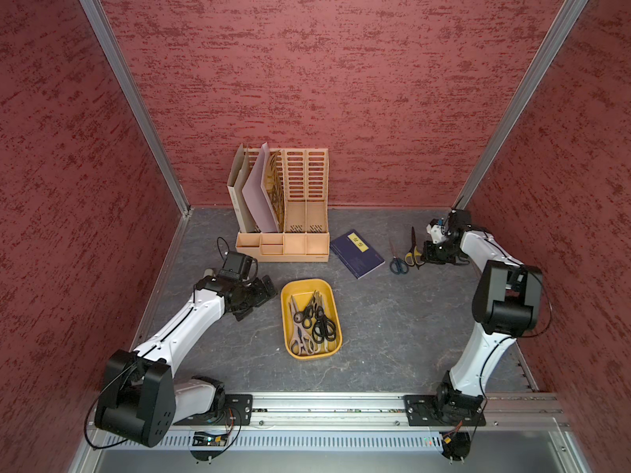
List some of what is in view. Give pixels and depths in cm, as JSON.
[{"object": "large black scissors", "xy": [323, 328], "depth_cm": 85.7}, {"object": "beige cardboard folder", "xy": [241, 207], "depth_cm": 92.9}, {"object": "purple folder", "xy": [254, 192], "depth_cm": 95.7}]
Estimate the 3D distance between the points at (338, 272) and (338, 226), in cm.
22.2
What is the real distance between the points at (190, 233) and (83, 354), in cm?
53.7
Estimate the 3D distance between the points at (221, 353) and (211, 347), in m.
0.04
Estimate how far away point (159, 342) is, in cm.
45.9
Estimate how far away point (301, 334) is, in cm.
86.6
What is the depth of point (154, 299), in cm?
100.9
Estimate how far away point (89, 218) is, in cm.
73.2
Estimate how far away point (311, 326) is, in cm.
89.3
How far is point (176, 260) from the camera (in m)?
1.07
